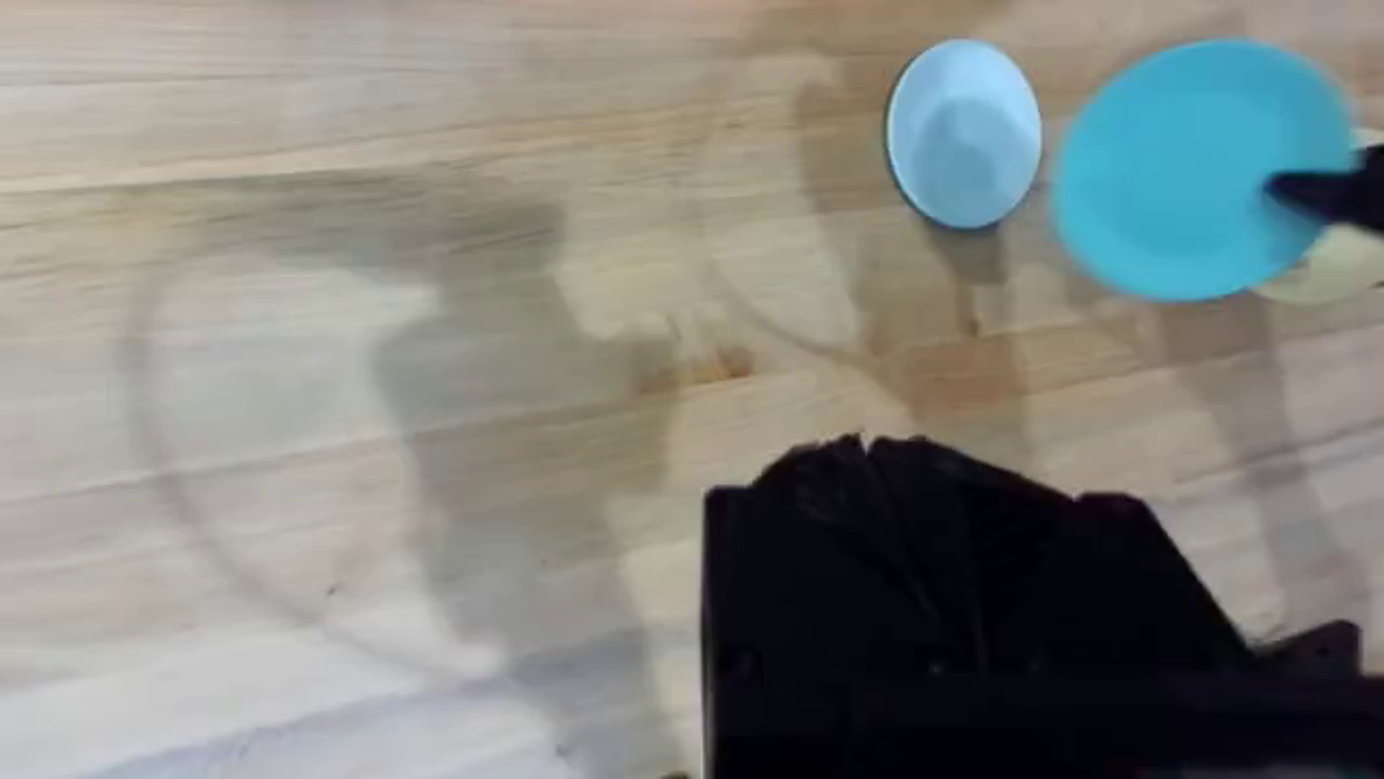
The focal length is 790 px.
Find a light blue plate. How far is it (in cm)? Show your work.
Pixel: (1222, 115)
Edges: (1203, 42), (1203, 297)
Size in the image = 297 - 42 = 255 px
Actual size ~ 10.9 cm
Depth = focal length * actual size / size in the image = 790 * 10.9 / 255 = 33.8 cm
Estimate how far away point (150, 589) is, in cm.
38.6
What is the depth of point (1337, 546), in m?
0.65
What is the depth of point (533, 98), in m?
0.42
